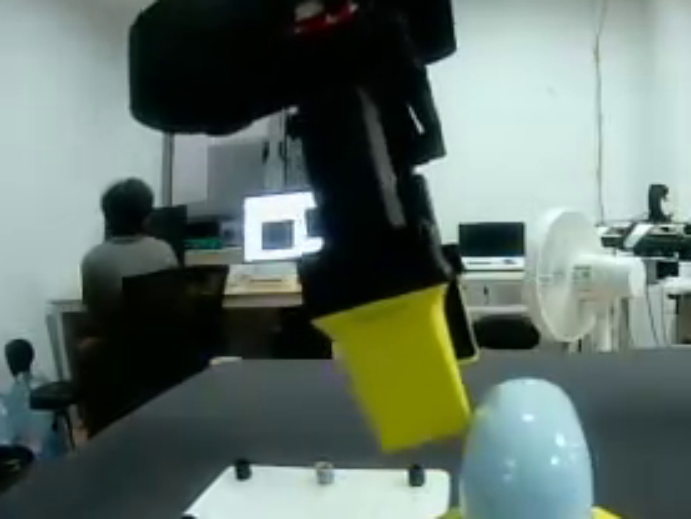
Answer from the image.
Prompt: Depth reading at the surface at (447, 180)?
Response: About 9.1 ft

Prompt: Along the camera's viewing axis, how much farther is the surface at (185, 260) than the surface at (552, 402)?
Response: About 9.1 ft

Prompt: Tell me how far into the scene the surface at (550, 395) sits, measured from the camera.
Response: About 0.3 ft

Prompt: Estimate how far from the lens the surface at (450, 500) is.
Response: About 0.9 ft

Prompt: Tell me the distance between the camera and the surface at (288, 303).
Response: About 7.0 ft

Prompt: Guess how far the surface at (450, 123) is from the lens.
Response: About 9.1 ft

